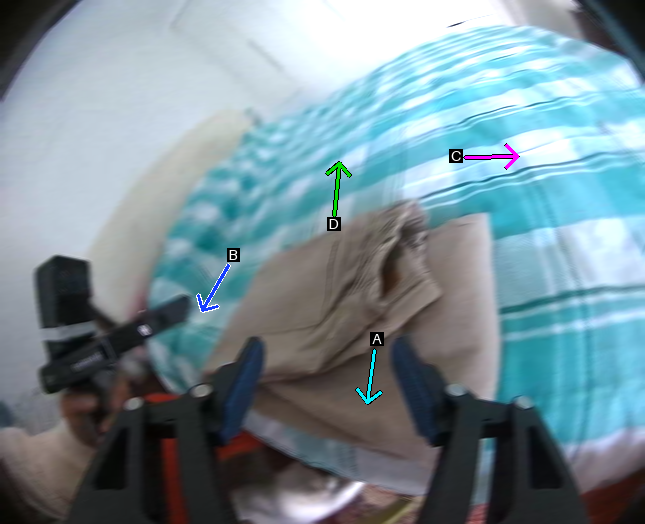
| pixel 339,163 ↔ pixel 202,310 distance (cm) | 49.9 |
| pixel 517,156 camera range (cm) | 20.9 |
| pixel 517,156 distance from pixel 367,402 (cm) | 31.6 |
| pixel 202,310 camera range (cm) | 58.4 |
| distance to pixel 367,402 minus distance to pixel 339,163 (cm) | -37.9 |
